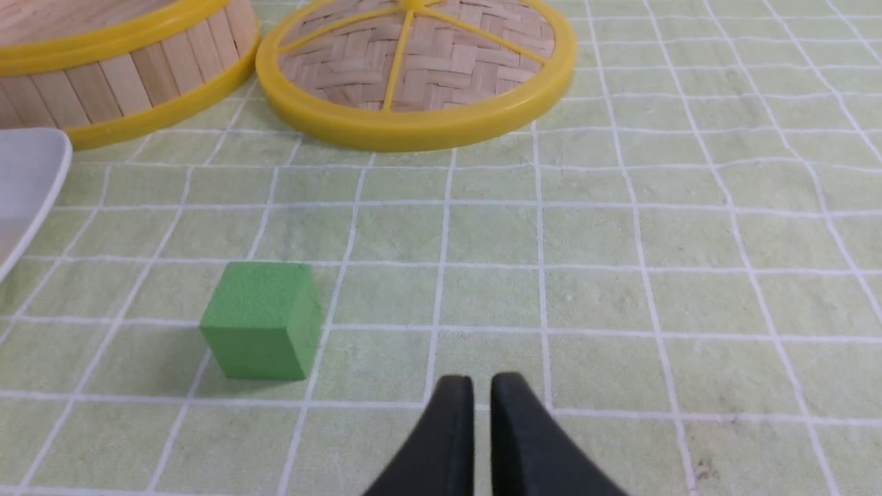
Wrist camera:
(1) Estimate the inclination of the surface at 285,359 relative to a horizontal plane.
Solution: 88 degrees
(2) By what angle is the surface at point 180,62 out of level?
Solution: 88 degrees
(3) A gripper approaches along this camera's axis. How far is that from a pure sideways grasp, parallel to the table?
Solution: 43 degrees
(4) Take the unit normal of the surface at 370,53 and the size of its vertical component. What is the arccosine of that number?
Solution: 14 degrees
